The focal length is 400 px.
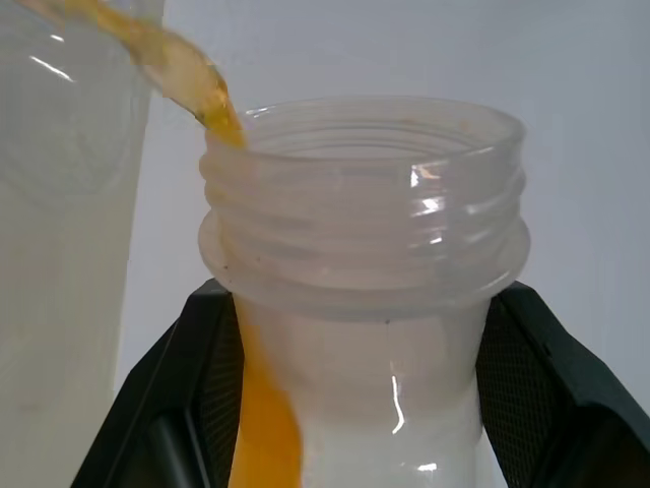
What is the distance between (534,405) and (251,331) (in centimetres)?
5.1

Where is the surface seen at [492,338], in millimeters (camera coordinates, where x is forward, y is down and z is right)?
(75, 18, 33)

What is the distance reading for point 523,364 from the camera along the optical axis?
68 mm

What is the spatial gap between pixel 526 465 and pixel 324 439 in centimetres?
3.7

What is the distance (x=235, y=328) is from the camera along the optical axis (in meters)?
0.07

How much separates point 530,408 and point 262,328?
4.8 cm

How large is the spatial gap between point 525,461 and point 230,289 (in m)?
0.06

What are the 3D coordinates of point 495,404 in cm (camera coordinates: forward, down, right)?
(7.5, 3.0, 3.3)

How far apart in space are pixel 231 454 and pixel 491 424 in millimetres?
49

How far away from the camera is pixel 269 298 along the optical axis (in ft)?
0.25

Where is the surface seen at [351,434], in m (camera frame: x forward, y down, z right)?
(0.081, 0.039, 0.007)

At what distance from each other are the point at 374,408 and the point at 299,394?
1.5 centimetres

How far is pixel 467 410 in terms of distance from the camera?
84 mm

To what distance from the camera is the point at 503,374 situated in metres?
0.07

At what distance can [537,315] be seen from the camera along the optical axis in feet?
0.23

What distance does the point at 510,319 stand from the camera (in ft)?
0.23

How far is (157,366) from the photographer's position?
63 millimetres

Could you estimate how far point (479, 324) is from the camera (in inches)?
3.02
